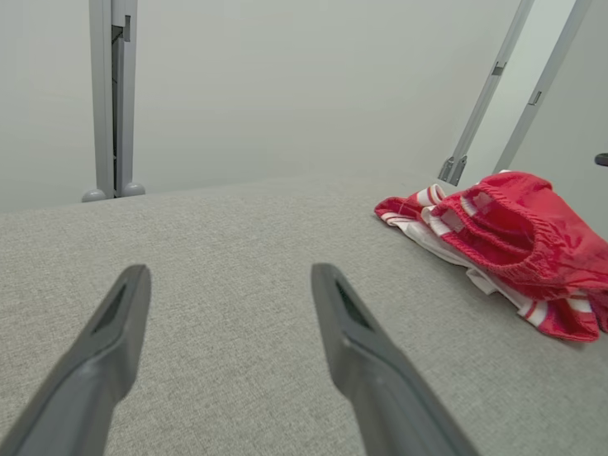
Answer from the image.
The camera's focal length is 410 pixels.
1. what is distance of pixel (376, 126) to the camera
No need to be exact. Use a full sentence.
In this image, the depth of pixel (376, 126) is roughly 103 cm.
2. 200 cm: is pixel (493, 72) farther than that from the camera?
no
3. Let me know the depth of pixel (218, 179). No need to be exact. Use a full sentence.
Judging by eye, pixel (218, 179) is 80 cm from the camera.
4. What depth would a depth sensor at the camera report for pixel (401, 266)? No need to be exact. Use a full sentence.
Looking through the camera, pixel (401, 266) is about 36 cm away.
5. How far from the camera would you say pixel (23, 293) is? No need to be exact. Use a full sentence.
The estimated depth of pixel (23, 293) from the camera is 23 cm.
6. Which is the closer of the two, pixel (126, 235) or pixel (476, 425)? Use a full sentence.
Between pixel (126, 235) and pixel (476, 425), the one that comes first in depth is pixel (476, 425).
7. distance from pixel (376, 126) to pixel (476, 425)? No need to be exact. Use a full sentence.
Measured in 3D, the distance from pixel (376, 126) to pixel (476, 425) is 87 cm.
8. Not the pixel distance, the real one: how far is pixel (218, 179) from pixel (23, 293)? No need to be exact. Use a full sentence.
The distance separating pixel (218, 179) and pixel (23, 293) is roughly 59 cm.
